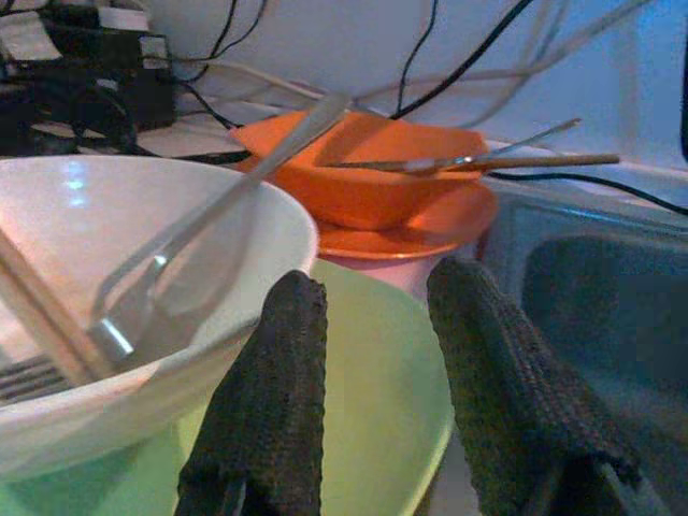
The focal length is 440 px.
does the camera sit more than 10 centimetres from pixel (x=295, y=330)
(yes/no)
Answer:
no
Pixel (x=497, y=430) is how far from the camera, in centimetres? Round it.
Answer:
Along the camera's viewing axis, pixel (x=497, y=430) is 6 centimetres out.
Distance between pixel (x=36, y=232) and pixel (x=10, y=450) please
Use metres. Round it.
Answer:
As the crow flies, pixel (x=36, y=232) to pixel (x=10, y=450) is 0.12 metres.
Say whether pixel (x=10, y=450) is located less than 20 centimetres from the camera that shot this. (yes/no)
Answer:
yes
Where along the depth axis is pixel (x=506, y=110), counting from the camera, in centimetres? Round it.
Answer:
The range from the camera to pixel (x=506, y=110) is 43 centimetres.
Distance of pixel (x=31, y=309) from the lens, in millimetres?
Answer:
The range from the camera to pixel (x=31, y=309) is 150 millimetres.
